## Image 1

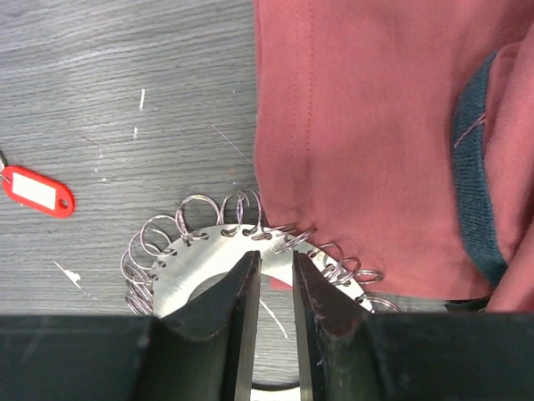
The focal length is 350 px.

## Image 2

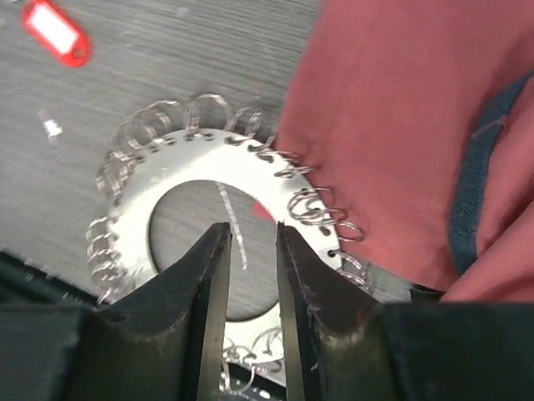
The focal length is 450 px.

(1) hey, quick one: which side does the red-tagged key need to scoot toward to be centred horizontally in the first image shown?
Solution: right
